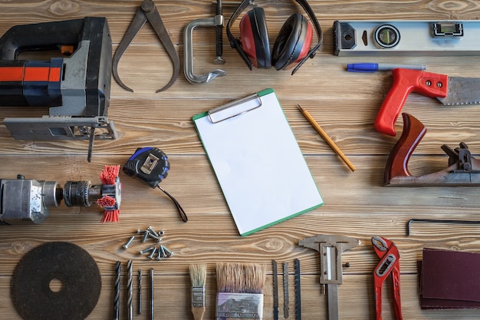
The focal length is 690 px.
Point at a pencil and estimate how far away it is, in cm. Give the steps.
Location: (326, 137)
Endpoints: (297, 104), (354, 170)
Apparent size = √((354 − 297)² + (170 − 104)²) = 87 px
Real size ≈ 16.0 cm
Depth = focal length × real size / apparent size = 690 × 16.0 / 87 = 126.9 cm
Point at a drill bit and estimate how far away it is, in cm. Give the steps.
Location: (139, 291)
Endpoints: (139, 314), (140, 268)
Apparent size = √((140 − 139)² + (314 − 268)²) = 46 px
Real size ≈ 7.9 cm
Depth = focal length × real size / apparent size = 690 × 7.9 / 46 = 118.5 cm
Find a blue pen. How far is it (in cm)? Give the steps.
Location: (381, 67)
Endpoints: (346, 67), (425, 67)
Apparent size = 425 − 346 = 79 px
Real size ≈ 14.7 cm
Depth = focal length × real size / apparent size = 690 × 14.7 / 79 = 128.4 cm
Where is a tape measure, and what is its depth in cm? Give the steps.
Location: (152, 171)
Endpoints: (136, 150), (188, 219)
Apparent size = √((188 − 136)² + (219 − 150)²) = 86 px
Real size ≈ 15.2 cm
Depth = focal length × real size / apparent size = 690 × 15.2 / 86 = 122.0 cm
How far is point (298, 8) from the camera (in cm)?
131.7
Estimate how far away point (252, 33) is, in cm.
120.7
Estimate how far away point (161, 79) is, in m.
1.288
